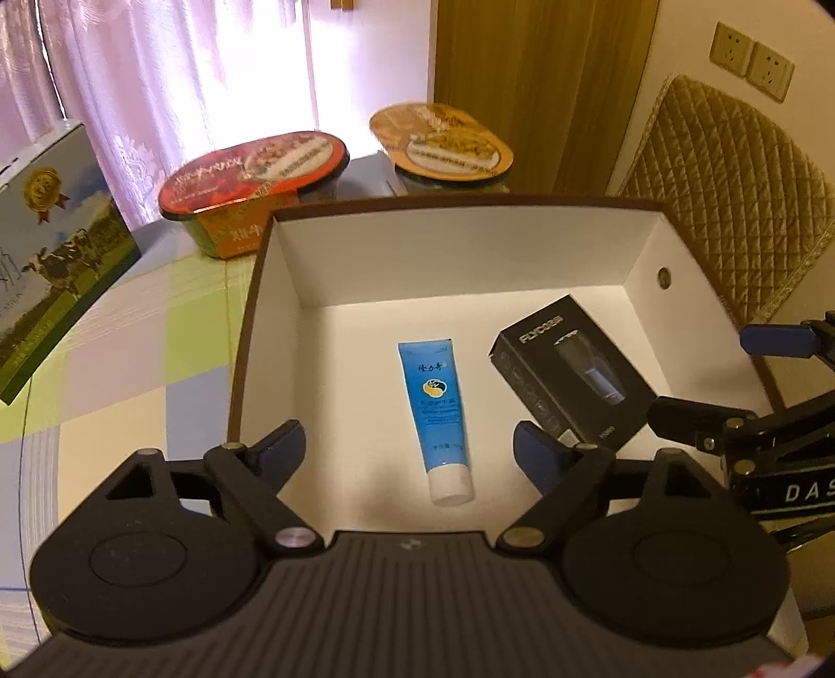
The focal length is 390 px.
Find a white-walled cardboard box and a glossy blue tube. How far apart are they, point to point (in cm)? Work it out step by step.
White-walled cardboard box: at (470, 251), depth: about 31.6 cm
Glossy blue tube: at (436, 412), depth: about 28.0 cm
Gap across the image: about 13.0 cm
Depth gap = 31.6 - 28.0 = 3.6 cm
Distance = sqrt(gap across the image^2 + depth gap^2) = sqrt(13.0^2 + 3.6^2) = 13.5 cm
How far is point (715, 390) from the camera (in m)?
0.242
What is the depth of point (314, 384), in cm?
30.9
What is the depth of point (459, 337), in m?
0.338
